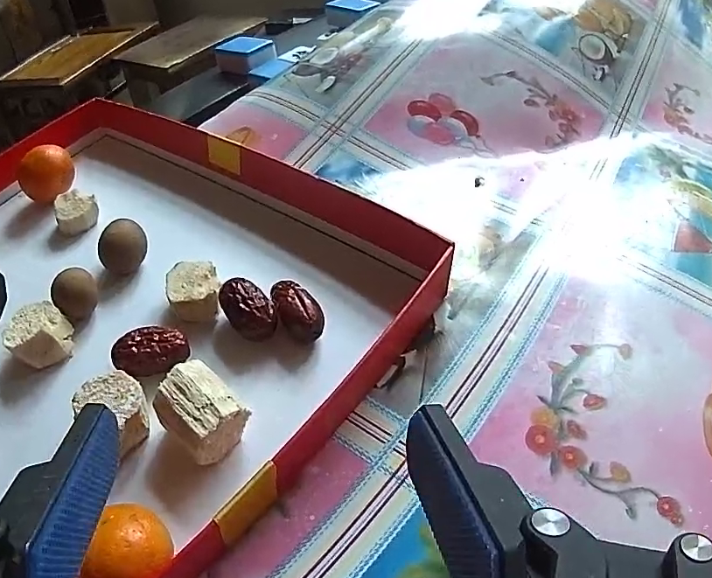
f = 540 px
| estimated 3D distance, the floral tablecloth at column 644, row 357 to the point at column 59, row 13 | 1877 mm |
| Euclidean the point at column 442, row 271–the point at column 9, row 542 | 179 mm |
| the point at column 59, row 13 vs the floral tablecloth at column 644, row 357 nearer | the floral tablecloth at column 644, row 357 |
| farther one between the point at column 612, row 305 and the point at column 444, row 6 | the point at column 444, row 6 |
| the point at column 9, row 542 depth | 64 mm |
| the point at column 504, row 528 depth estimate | 79 mm |
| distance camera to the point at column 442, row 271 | 214 mm |
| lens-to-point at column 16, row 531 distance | 66 mm |
